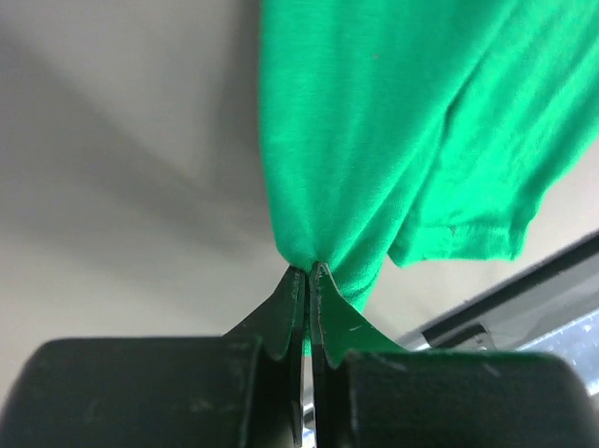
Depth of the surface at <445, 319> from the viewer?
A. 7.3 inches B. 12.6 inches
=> B
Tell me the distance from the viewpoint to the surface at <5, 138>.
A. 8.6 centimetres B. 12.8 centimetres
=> B
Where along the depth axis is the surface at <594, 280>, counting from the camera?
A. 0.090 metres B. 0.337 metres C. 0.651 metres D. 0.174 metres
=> B
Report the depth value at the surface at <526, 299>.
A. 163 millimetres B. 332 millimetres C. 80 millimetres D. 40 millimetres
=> B
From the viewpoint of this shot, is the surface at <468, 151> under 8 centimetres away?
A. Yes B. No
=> B
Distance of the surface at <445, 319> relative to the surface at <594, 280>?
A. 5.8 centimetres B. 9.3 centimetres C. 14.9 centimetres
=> C
